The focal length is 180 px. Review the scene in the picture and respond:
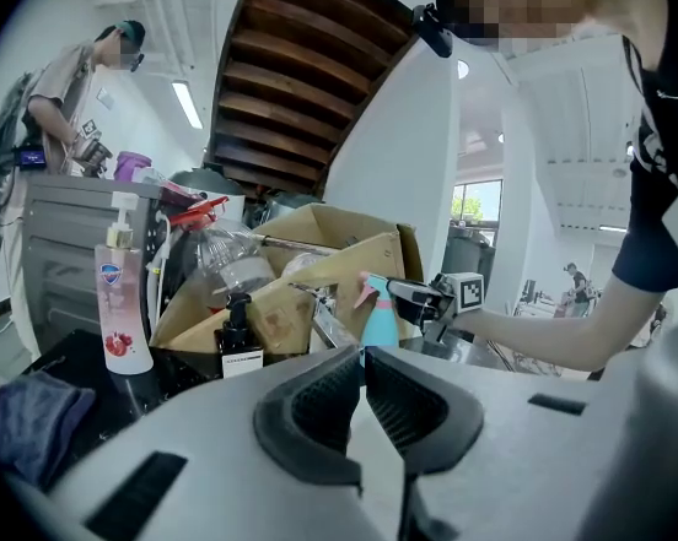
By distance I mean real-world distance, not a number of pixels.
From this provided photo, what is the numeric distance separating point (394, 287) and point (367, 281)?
0.053m

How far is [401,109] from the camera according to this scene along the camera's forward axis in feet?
3.377

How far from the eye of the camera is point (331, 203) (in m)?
1.989

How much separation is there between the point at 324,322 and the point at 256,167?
2.172m

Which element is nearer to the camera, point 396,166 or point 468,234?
point 468,234

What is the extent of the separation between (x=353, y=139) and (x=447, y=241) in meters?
1.511

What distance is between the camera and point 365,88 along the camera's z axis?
109.7cm

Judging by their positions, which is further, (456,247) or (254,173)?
(254,173)

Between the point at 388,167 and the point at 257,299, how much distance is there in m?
1.205

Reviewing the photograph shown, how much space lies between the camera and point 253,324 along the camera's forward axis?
32.2cm

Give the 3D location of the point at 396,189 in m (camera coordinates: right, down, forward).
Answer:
(0.347, -0.501, 1.041)

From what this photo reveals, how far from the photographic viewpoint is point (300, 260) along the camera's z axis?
0.526m

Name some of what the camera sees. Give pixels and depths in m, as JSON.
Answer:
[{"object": "small black pump bottle", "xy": [238, 336], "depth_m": 0.264}]

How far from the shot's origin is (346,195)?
1.644 m

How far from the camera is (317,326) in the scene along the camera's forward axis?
1.036ft

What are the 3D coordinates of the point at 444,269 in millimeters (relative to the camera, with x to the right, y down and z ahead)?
(596, -1, 957)

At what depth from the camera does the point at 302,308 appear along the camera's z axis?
345mm
